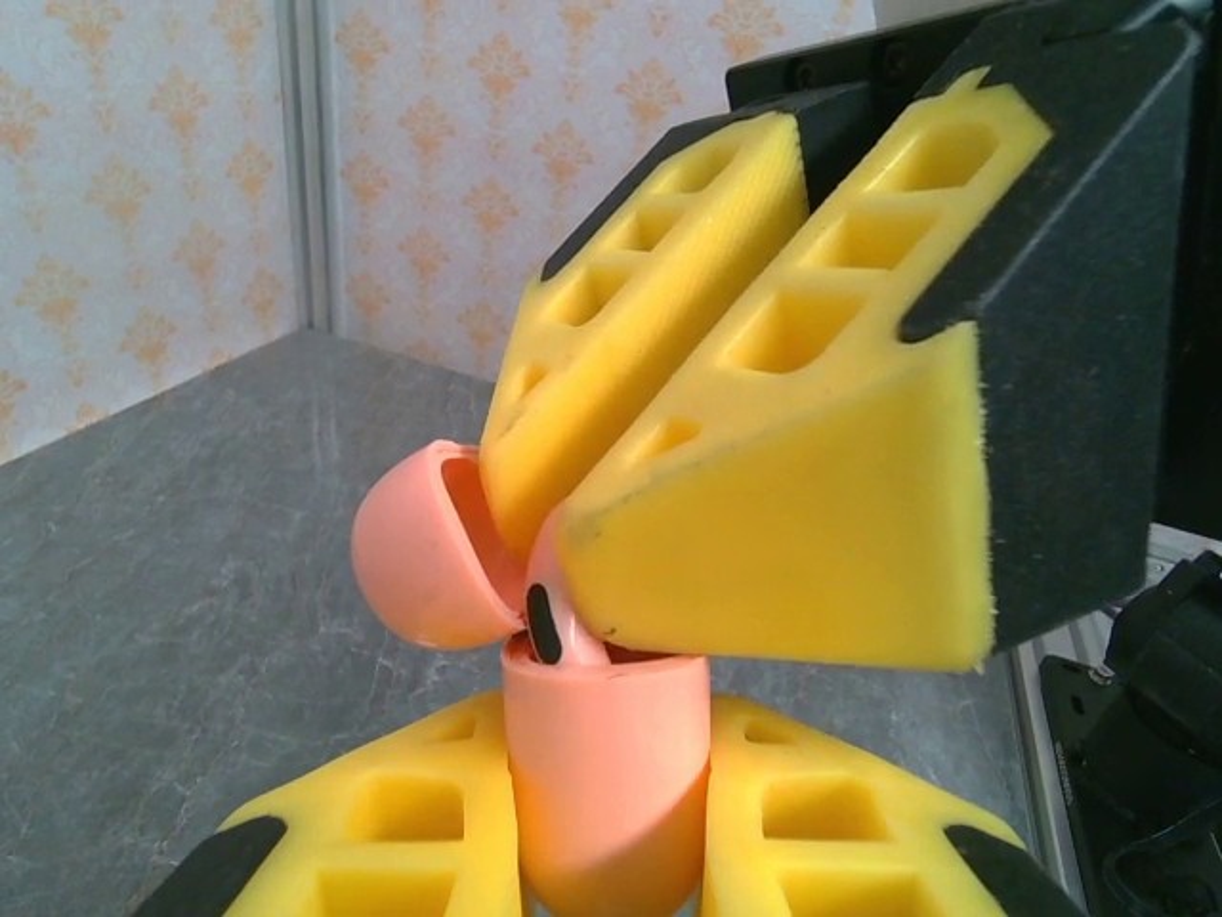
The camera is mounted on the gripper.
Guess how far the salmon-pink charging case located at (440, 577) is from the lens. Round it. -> roughly 0.07 m
